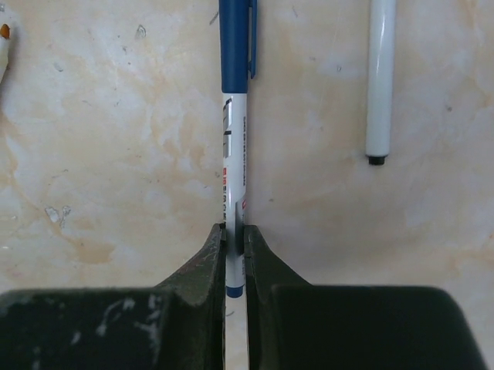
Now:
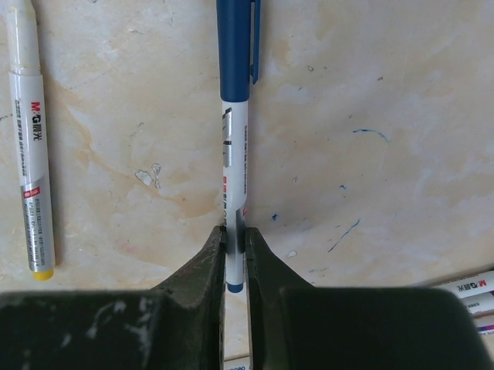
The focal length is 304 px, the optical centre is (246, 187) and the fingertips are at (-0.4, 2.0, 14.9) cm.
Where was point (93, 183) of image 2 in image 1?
[3, 204]
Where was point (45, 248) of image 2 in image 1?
out of view
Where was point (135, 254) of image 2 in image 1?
[19, 280]
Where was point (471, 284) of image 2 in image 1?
out of view
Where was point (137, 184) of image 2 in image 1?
[43, 218]
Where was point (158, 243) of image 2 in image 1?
[43, 277]
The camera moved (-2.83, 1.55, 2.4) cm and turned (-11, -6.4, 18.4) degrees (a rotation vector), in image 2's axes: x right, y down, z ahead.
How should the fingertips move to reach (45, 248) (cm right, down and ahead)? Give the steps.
Match in image 1: out of view, so can't triangulate
Estimated depth ≈ 14.2 cm
Right of the camera ≈ -9.6 cm
Down from the camera ≈ 2.9 cm
Offset = (right, down, depth) - fingertips = (-9.6, 2.9, 14.2) - (-0.4, 2.0, 14.9) = (-9.2, 0.9, -0.7) cm
If I closed now, would that point be between the fingertips? no
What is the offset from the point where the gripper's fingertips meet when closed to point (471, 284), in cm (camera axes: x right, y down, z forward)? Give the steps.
Match in image 1: out of view, so can't triangulate
Estimated depth ≈ 16.9 cm
Right of the camera ≈ 12.7 cm
Down from the camera ≈ 5.5 cm
Offset = (right, down, depth) - fingertips = (12.7, 5.5, 16.9) - (-0.4, 2.0, 14.9) = (13.1, 3.5, 2.0) cm
If I closed now, would that point be between the fingertips? no
